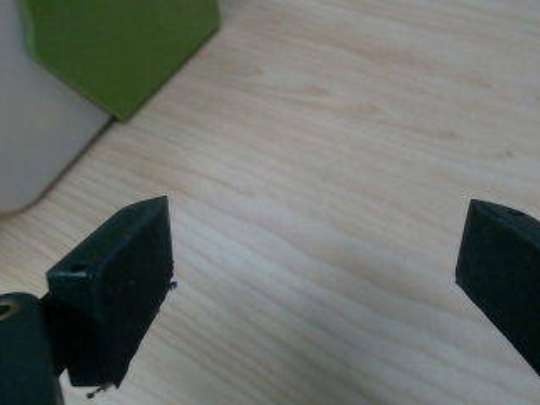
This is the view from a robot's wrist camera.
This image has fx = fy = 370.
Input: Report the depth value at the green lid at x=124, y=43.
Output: It's 20.7 cm away.
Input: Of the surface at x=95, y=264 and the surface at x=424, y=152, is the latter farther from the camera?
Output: Yes.
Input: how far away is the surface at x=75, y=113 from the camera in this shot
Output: About 20.0 cm.
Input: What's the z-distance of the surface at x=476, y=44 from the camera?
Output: The camera is 27.6 cm from the surface at x=476, y=44.
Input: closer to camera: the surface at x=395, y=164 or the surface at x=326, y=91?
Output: The surface at x=395, y=164.
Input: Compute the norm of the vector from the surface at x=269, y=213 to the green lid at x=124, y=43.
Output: Straight line: 12.7 cm.
